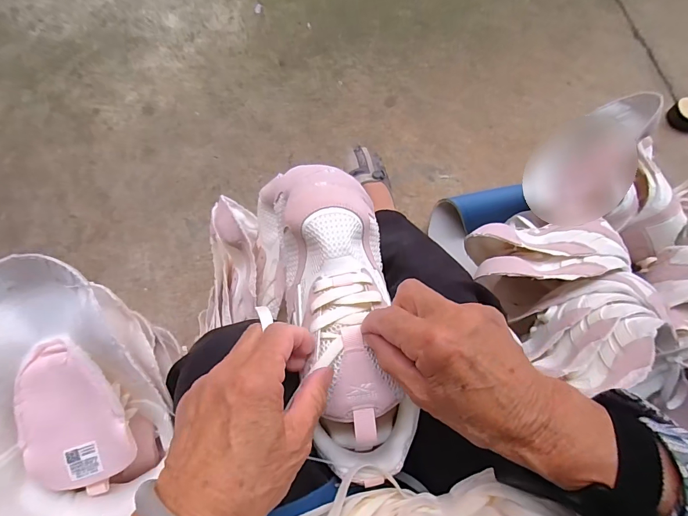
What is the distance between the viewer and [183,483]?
183 mm

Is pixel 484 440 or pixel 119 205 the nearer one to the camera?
pixel 484 440

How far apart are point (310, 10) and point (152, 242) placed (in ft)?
2.377

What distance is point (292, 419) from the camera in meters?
0.216

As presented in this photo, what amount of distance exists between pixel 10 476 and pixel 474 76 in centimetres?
107.8

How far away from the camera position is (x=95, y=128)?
0.864 metres

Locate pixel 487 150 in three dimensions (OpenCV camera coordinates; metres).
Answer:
(0.332, -0.247, 0.861)

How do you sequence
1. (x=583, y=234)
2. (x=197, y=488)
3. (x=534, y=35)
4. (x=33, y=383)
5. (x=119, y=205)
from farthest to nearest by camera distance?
(x=534, y=35)
(x=119, y=205)
(x=583, y=234)
(x=33, y=383)
(x=197, y=488)

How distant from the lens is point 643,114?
19.60 inches

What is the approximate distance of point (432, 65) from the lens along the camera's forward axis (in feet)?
3.103

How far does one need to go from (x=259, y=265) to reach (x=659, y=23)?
4.252ft

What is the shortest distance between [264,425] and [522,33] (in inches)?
46.82

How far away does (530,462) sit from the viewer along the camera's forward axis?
206 millimetres

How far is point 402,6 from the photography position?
101.2cm

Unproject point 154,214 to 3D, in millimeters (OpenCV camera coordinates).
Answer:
(-405, -93, 798)

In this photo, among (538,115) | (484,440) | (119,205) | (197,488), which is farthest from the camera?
(538,115)

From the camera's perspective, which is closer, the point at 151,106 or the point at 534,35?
the point at 151,106

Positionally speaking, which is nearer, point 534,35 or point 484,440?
point 484,440

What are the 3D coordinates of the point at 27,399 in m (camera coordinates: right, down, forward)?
(-0.249, 0.111, 0.294)

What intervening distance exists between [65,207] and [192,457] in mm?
847

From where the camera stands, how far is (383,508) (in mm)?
274

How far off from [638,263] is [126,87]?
112.0cm

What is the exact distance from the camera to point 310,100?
898 millimetres
